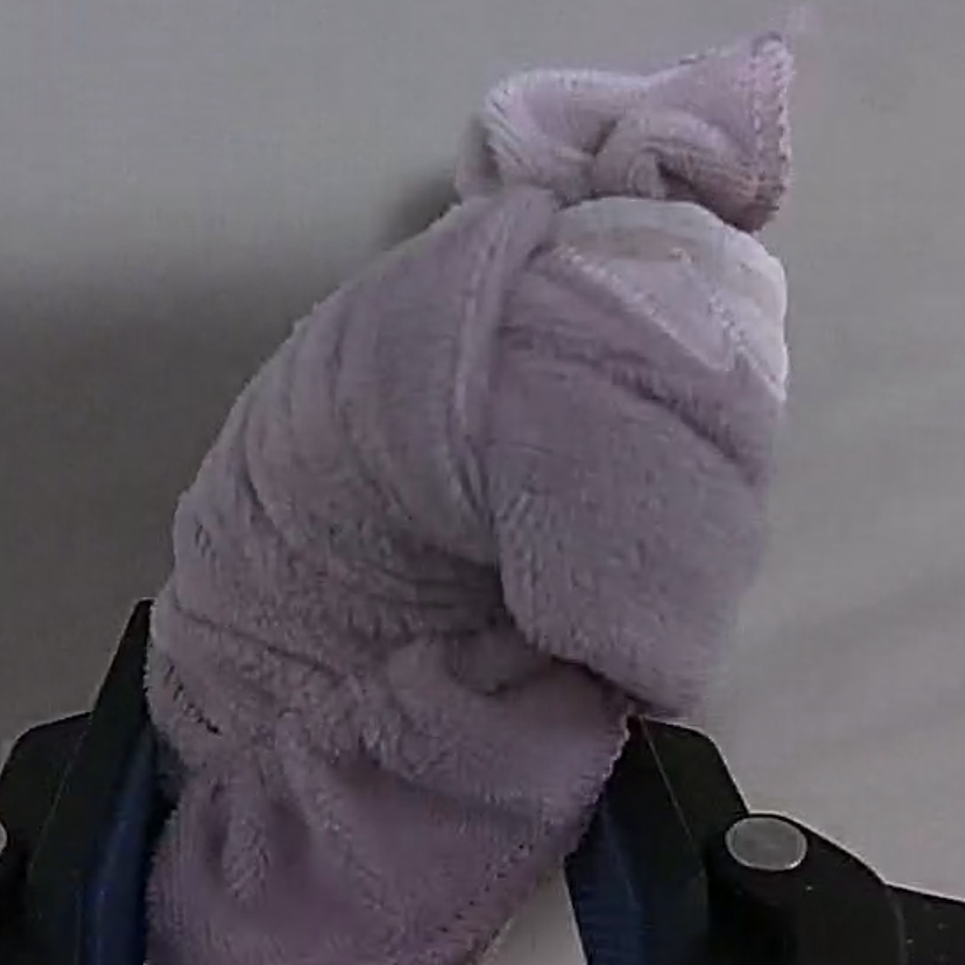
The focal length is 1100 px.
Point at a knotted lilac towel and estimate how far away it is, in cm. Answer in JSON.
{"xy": [513, 497], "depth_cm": 8.4}
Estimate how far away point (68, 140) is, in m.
0.144
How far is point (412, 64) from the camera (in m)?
0.135
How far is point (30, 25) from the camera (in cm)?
14.1
